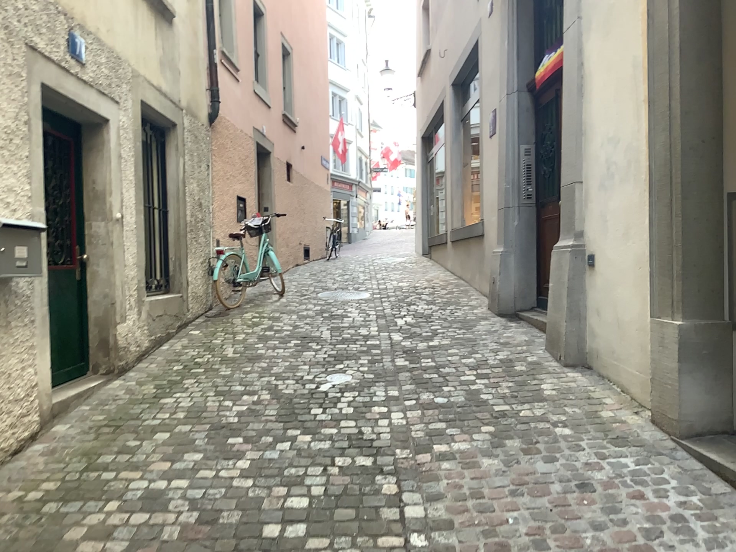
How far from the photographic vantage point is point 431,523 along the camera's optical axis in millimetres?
2447

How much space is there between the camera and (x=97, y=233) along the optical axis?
4.52 meters

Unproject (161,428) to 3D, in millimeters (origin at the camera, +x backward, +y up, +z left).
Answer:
(-3477, -864, 1141)

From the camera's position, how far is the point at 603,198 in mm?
4094

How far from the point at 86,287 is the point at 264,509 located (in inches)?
105

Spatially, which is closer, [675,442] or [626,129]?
[675,442]

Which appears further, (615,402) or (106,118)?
(106,118)

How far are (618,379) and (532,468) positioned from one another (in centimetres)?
138

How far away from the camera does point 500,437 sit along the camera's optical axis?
325 cm

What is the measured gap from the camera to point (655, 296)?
3248 millimetres

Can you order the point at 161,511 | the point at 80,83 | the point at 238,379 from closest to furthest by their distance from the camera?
the point at 161,511 → the point at 80,83 → the point at 238,379

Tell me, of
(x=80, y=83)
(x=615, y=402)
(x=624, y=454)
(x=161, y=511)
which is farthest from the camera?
(x=80, y=83)

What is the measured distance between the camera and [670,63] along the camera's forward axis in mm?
3139

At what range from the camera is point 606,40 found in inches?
160

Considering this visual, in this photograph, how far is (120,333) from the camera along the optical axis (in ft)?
15.2

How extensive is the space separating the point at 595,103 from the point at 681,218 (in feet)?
4.82

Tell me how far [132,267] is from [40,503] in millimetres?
2462

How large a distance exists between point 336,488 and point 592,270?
2554 millimetres

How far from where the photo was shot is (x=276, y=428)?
3475 millimetres

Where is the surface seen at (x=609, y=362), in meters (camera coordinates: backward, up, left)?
(-4.03, -0.57, -1.63)

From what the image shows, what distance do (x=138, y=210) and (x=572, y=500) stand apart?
12.9 feet

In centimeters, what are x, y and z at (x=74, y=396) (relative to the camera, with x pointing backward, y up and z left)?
(-398, -78, 187)

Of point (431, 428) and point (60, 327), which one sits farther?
point (60, 327)
